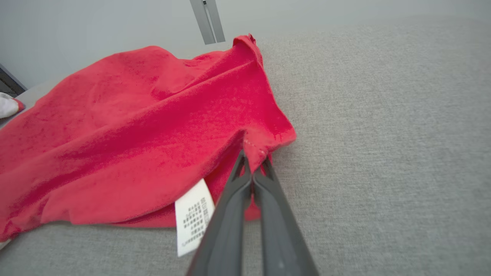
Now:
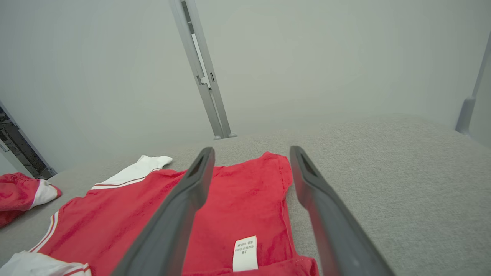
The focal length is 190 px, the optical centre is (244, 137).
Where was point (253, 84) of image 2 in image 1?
out of view
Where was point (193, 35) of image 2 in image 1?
out of view
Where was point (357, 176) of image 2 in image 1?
[397, 75]
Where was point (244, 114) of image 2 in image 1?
[243, 19]
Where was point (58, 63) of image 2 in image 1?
out of view
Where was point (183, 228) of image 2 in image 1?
on the gripper
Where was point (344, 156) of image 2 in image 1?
[379, 52]
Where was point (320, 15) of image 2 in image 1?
out of view
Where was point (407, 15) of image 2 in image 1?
out of view
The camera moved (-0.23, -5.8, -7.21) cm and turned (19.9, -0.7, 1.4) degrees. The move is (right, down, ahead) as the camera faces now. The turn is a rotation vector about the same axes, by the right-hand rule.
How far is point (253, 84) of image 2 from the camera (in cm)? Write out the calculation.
In image 1: out of view, so can't triangulate
Depth by eye ≈ 72.0 cm
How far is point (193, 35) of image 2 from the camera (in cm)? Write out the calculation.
In image 1: out of view, so can't triangulate
Depth by eye ≈ 66.5 cm
